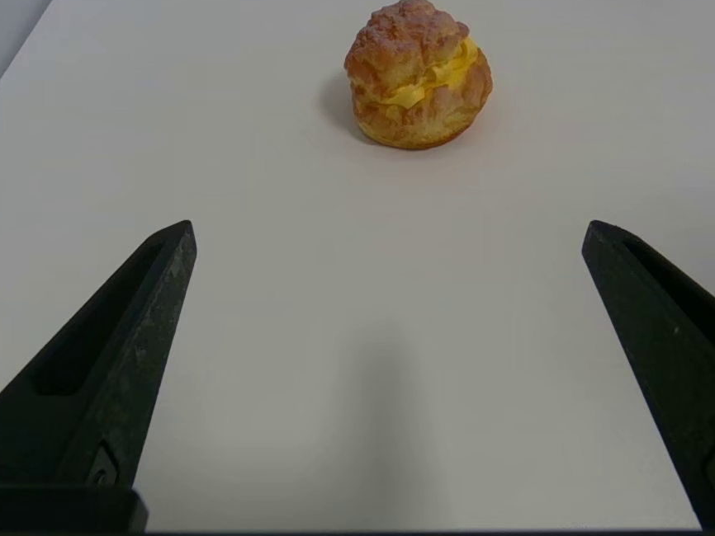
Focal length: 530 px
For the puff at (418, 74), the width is 75 millimeters.
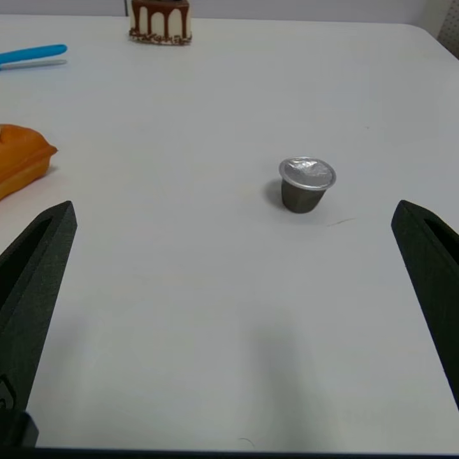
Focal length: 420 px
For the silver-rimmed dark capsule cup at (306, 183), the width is 35 millimeters.
